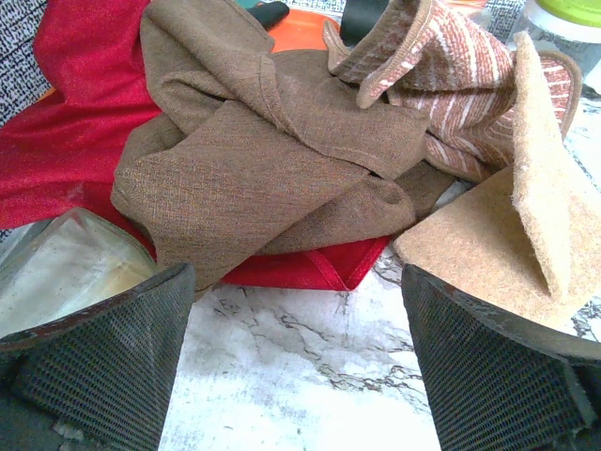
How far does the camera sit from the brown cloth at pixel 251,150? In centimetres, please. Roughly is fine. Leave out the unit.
21
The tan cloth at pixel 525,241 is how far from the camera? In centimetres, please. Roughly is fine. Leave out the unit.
24
